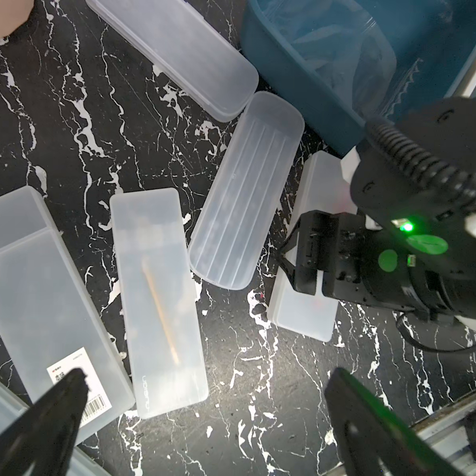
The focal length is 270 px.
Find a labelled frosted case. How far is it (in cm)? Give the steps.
Position in the image: (158, 294)
Edges: (122, 307), (195, 297)
Size in pixels = √((195 − 122)² + (307 − 297)²) = 74 px
True size ≈ 6.9 cm
Distance = focal length × true size ÷ size in pixels = 270 × 6.9 ÷ 74 = 25.2 cm
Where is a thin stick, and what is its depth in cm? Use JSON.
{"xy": [145, 268], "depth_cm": 25.4}
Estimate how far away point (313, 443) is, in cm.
29.4
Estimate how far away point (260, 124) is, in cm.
31.0
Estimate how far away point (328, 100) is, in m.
0.273
